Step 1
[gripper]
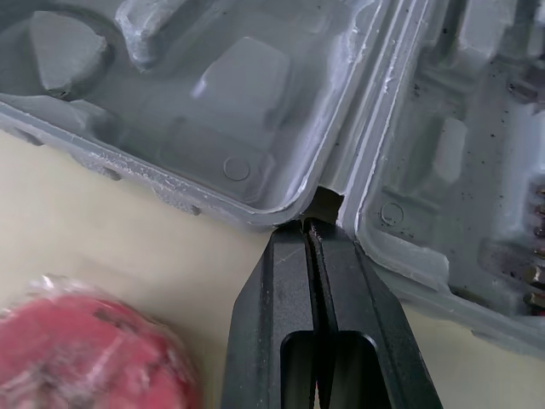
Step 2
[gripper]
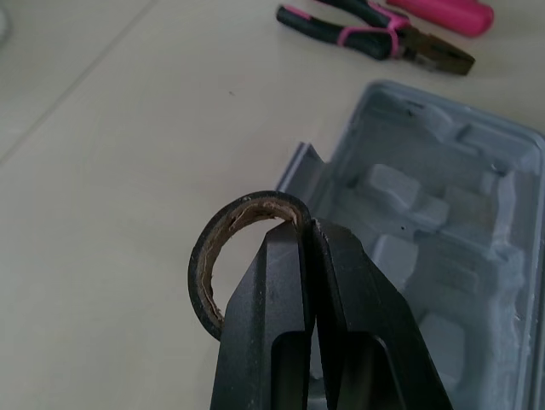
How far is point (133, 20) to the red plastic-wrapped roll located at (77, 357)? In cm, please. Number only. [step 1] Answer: 10.2
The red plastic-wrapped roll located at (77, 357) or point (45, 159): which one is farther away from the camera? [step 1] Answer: point (45, 159)
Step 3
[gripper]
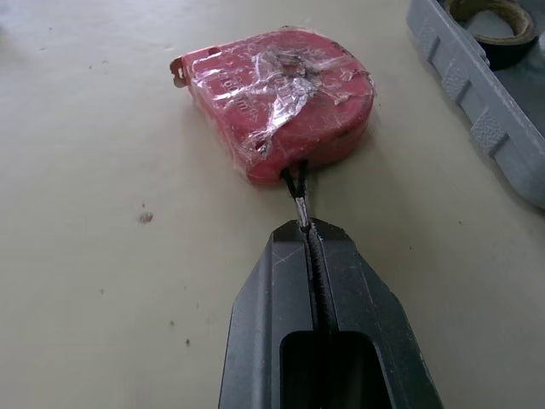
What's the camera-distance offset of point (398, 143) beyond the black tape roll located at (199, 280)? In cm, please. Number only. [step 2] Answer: 13.5
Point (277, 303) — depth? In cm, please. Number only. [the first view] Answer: 6.2
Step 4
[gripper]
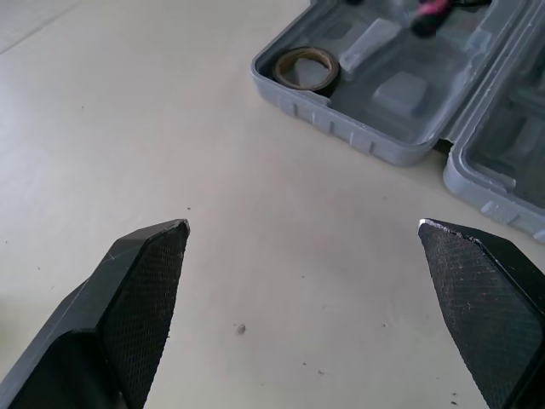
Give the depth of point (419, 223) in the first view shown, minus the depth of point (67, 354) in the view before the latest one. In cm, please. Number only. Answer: 3.0
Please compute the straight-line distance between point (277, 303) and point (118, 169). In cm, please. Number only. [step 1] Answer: 6.0
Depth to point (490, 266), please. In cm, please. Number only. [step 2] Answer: 18.1
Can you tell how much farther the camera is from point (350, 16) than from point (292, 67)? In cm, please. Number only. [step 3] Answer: 3.8
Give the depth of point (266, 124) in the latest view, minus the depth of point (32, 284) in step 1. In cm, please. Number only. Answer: 11.5
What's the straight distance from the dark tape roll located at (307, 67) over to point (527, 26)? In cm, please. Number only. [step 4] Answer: 13.8
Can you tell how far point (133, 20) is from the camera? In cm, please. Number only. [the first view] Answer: 11.2
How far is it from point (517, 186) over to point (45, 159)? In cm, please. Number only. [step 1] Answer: 15.7
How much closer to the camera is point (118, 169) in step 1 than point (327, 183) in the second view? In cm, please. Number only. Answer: 9.6
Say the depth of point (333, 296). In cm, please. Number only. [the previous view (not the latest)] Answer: 6.4
